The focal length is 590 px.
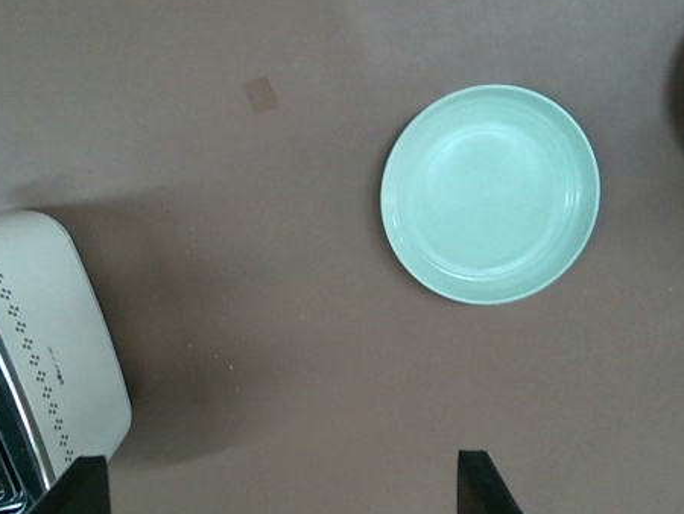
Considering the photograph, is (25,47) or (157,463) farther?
(157,463)

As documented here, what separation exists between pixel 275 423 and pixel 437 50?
39.4 cm

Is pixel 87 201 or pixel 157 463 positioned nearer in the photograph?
pixel 87 201

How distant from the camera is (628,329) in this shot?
58.9 centimetres

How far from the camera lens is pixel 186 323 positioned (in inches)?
22.70

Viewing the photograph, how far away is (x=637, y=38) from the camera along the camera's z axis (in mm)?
535

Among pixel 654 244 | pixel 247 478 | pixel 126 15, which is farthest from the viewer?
pixel 247 478

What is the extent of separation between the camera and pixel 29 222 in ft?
1.628

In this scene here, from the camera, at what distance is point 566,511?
2.062 feet

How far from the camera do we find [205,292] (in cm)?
57.1

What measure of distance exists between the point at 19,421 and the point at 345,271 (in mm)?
301

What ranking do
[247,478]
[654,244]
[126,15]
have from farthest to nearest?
[247,478]
[654,244]
[126,15]

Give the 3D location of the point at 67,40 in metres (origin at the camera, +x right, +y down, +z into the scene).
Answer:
(-0.250, -0.197, 0.521)

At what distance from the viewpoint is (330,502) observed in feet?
2.035

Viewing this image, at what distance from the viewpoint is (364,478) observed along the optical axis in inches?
24.24

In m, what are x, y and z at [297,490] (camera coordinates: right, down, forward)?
(-0.047, 0.243, 0.616)

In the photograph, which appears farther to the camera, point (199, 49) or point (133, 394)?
point (133, 394)

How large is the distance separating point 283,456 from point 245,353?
118 mm

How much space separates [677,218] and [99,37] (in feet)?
1.856

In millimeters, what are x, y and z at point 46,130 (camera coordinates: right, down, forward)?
(-276, -118, 536)

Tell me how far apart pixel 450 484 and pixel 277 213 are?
33.3 centimetres

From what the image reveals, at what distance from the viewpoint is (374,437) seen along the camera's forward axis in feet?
1.989

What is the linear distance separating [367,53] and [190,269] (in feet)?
0.858
